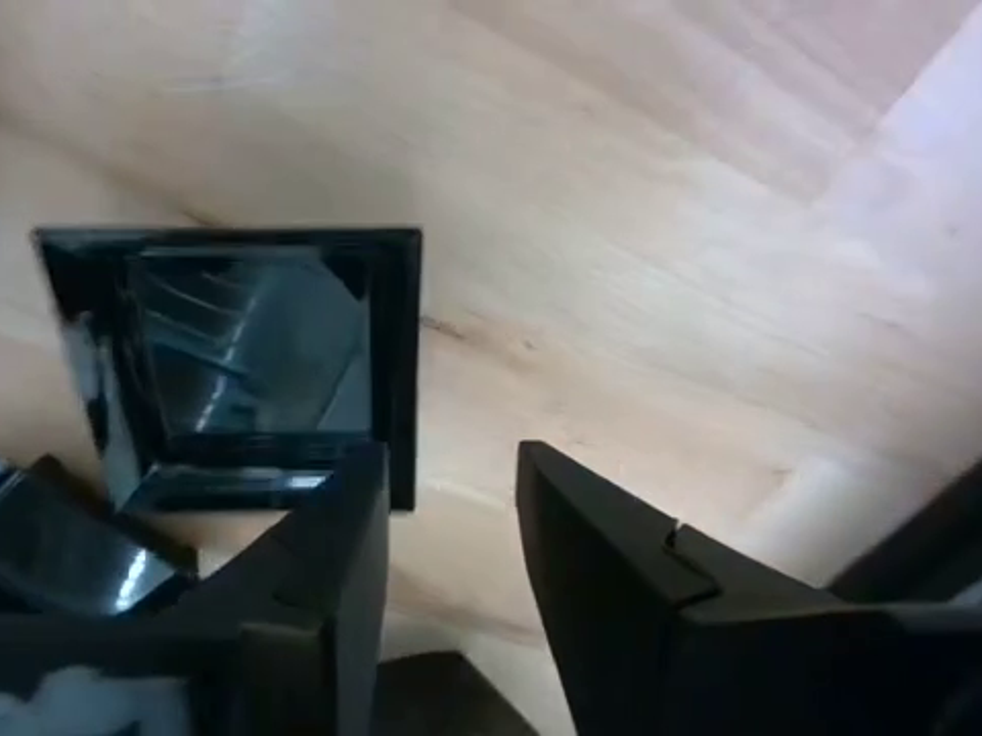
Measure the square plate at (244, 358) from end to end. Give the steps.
True size ≈ 6.8 cm
Edge pixels: (75, 371), (417, 369)
Size in the image = sqrt((417 - 75)^2 + (371 - 369)^2) = 342 px
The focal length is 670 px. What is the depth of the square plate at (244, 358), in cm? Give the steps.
Distance = focal length * true size / size in the image = 670 * 6.8 / 342 = 13.3 cm
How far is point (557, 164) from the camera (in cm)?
11.7
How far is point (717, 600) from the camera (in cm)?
6.1
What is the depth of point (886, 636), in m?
0.04
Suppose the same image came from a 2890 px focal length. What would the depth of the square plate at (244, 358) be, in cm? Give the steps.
Distance = focal length * true size / size in the image = 2890 * 6.8 / 342 = 57.5 cm
